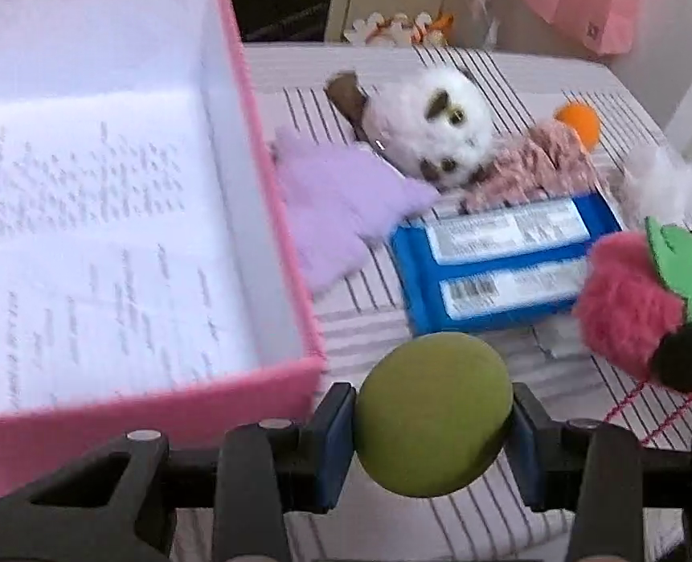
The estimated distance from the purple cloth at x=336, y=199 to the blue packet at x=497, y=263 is 9.4 centimetres.
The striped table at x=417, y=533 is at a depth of 25.1 centimetres.
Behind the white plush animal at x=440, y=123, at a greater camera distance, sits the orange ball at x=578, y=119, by 8.3 centimetres.
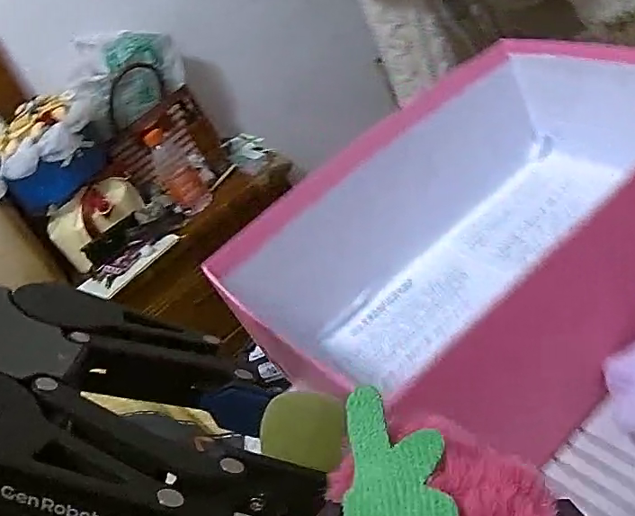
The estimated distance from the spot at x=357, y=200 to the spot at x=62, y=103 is 94.7 centimetres.
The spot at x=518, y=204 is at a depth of 49.4 centimetres.
